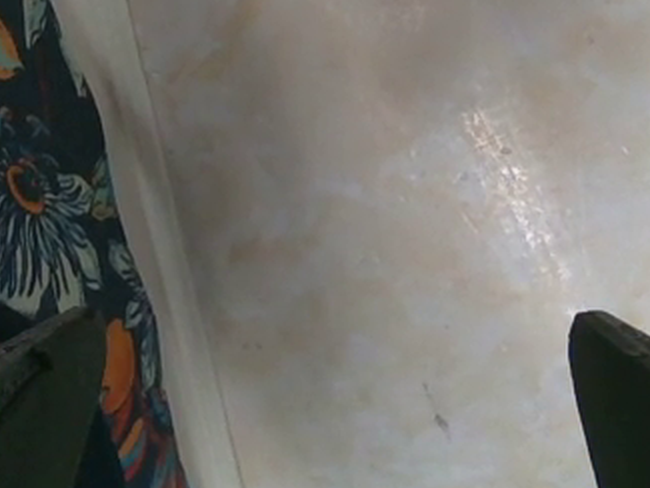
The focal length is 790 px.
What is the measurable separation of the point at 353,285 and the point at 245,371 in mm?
63

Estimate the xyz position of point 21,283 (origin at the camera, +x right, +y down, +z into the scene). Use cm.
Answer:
(-8.0, 1.0, 21.0)

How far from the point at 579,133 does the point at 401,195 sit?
0.202 feet

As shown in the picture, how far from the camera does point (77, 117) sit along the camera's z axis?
25.0cm

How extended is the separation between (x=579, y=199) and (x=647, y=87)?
0.040m

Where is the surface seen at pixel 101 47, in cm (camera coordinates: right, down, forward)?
(-7.7, -6.8, 27.0)

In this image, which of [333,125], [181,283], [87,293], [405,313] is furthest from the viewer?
[181,283]

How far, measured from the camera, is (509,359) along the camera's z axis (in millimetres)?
276

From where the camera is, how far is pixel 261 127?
0.889 feet

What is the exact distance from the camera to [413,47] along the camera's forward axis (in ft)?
0.798

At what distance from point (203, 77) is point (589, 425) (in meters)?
0.183

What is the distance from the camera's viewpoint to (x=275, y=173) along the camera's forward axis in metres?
0.276

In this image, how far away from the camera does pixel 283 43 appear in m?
0.256

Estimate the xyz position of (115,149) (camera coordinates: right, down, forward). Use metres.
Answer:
(-0.073, -0.033, 0.274)

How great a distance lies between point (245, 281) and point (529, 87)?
128 millimetres

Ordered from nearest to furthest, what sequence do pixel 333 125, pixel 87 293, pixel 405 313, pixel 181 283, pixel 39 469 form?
pixel 39 469 → pixel 87 293 → pixel 333 125 → pixel 405 313 → pixel 181 283

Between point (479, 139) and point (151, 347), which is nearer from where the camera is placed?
point (479, 139)

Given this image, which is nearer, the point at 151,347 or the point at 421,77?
the point at 421,77

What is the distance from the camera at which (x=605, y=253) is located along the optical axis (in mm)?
249

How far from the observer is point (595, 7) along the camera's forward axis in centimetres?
22.1

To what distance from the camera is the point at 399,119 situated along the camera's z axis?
10.00 inches

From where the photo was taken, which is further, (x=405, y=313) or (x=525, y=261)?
(x=405, y=313)

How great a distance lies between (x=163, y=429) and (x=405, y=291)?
0.099 m
